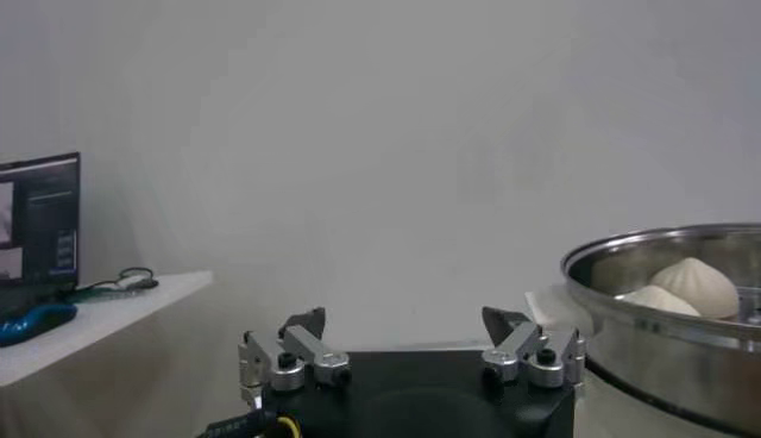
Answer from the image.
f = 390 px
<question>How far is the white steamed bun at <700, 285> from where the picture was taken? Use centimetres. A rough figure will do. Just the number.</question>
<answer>38</answer>
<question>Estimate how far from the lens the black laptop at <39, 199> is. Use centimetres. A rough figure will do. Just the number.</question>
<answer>73</answer>
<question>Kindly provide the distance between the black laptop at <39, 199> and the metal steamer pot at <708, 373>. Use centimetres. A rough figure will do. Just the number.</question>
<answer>99</answer>
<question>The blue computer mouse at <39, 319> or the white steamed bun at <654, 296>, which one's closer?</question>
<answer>white steamed bun</answer>
